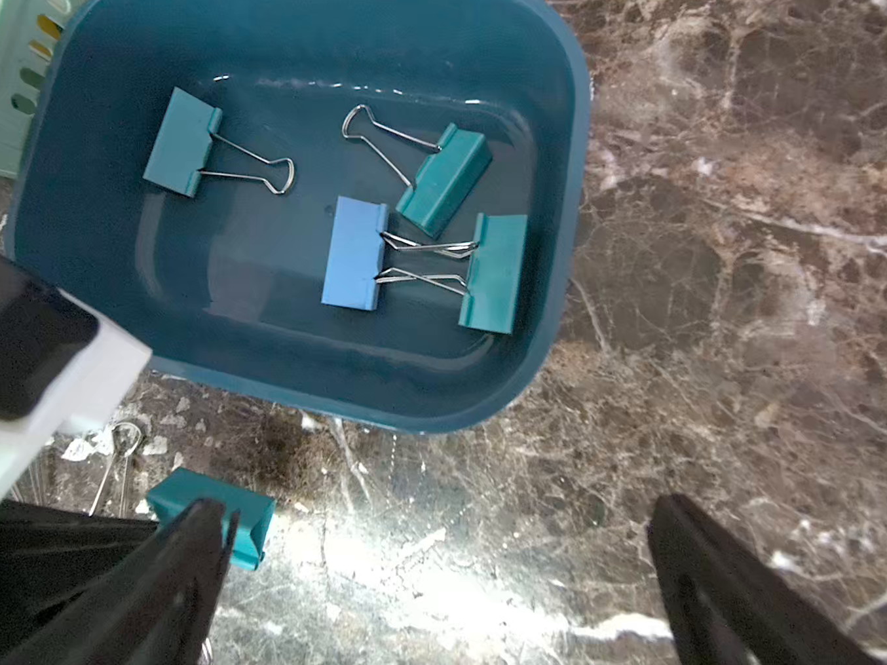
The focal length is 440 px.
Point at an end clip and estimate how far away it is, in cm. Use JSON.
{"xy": [494, 274], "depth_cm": 20.1}
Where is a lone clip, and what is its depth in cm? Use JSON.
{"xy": [183, 141], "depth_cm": 24.7}
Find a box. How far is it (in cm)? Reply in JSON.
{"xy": [572, 118], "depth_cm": 16.3}
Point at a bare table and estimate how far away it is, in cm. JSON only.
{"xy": [830, 219], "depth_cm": 20.0}
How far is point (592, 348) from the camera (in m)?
0.211
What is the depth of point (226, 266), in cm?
24.7
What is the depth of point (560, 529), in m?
0.203
